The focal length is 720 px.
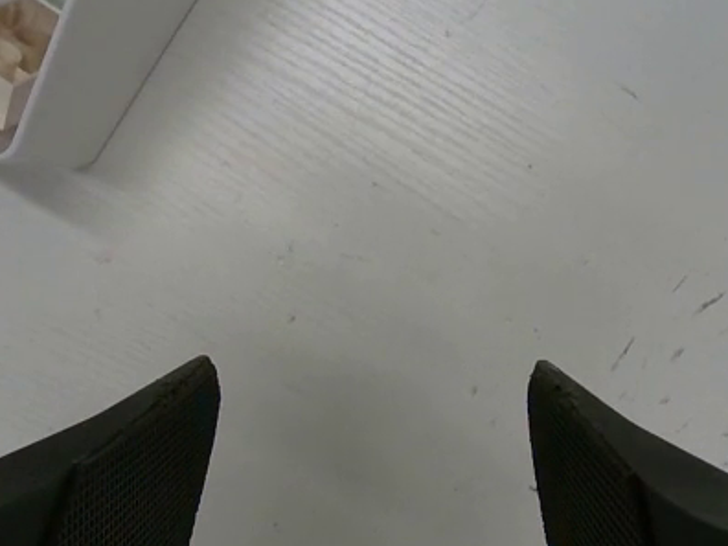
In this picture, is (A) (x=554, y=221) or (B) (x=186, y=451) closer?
(B) (x=186, y=451)

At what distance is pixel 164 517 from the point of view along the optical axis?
11.9 cm

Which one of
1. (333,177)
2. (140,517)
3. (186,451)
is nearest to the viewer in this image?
(140,517)

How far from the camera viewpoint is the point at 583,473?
101 millimetres

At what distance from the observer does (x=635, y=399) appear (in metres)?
0.306

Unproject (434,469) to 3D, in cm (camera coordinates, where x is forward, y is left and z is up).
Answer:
(30.4, -3.0, -8.4)

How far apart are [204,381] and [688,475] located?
0.303ft

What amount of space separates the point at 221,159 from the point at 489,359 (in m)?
0.137

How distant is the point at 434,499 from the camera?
305 mm

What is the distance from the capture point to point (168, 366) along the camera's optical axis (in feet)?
0.974

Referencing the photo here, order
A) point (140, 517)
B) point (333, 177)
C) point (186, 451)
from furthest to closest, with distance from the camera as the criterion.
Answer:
1. point (333, 177)
2. point (186, 451)
3. point (140, 517)

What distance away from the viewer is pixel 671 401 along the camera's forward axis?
306 millimetres

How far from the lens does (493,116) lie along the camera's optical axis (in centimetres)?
29.5

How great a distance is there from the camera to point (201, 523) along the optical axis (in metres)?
0.302

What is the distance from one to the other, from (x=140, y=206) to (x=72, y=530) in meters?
0.220

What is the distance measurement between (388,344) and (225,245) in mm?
78

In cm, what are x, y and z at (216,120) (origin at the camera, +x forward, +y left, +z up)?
(29.1, 5.8, 6.0)

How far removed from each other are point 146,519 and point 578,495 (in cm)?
6.6

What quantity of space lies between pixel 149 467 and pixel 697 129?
27.1 centimetres

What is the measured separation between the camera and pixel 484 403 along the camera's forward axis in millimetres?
303

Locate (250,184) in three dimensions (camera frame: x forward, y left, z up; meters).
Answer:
(0.293, 0.045, 0.035)

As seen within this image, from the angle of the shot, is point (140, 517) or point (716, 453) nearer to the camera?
point (140, 517)

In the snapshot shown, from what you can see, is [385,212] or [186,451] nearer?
[186,451]
